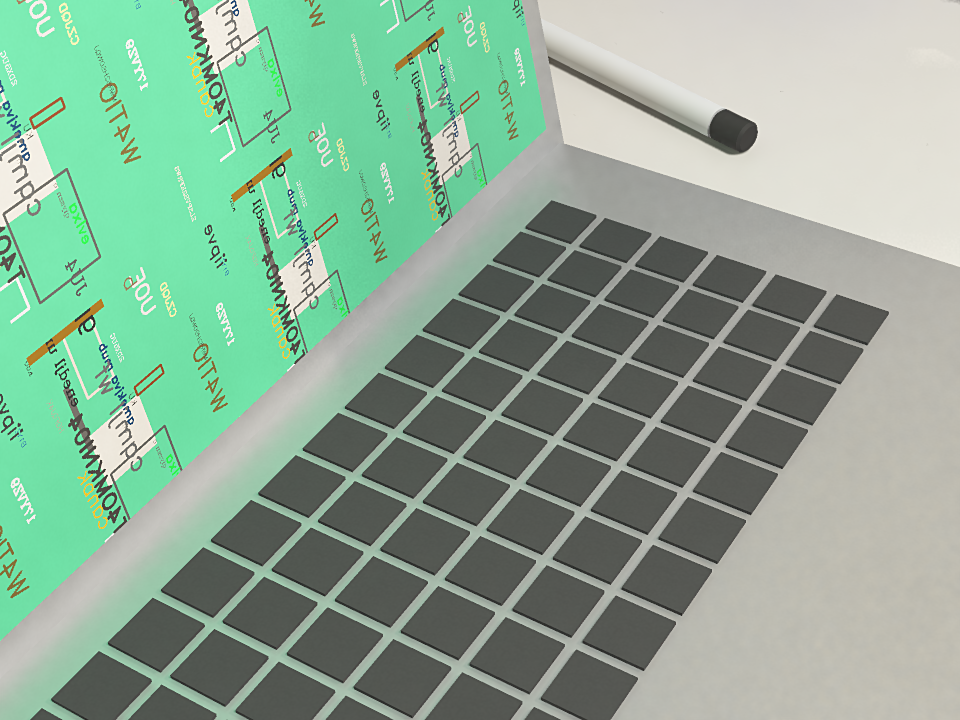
The distance from the camera to the marker located at (650, 89) is 57 centimetres.
The distance from the camera to the spot at (638, 353) is 46 centimetres.
Measured from the camera, the spot at (903, 517) is 41 centimetres away.
The distance from the marker located at (650, 89) to the spot at (267, 45) is 19 centimetres.
The camera is separated from the spot at (391, 345) by 47 centimetres.
The depth of the spot at (377, 639) is 38 centimetres.
